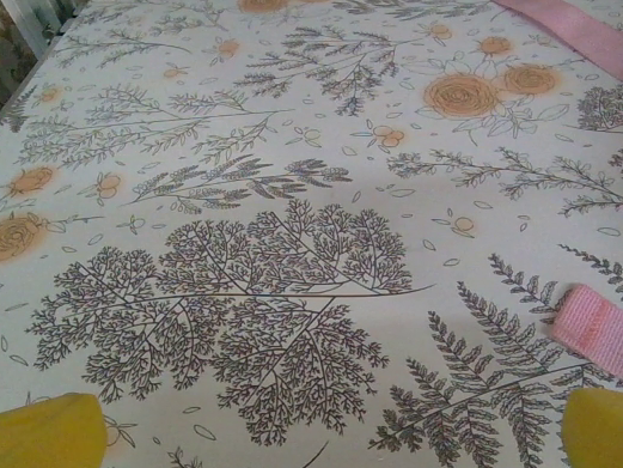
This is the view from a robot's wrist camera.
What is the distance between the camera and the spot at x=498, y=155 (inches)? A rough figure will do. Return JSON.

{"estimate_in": 9}

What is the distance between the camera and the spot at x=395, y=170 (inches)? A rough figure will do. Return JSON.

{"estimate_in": 9}

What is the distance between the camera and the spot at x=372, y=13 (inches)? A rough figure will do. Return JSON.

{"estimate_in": 13}

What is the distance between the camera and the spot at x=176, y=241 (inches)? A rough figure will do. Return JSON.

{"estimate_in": 8}

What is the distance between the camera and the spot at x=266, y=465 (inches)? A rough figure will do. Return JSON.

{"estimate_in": 6}

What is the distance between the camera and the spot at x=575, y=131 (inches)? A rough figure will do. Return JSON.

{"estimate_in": 9}

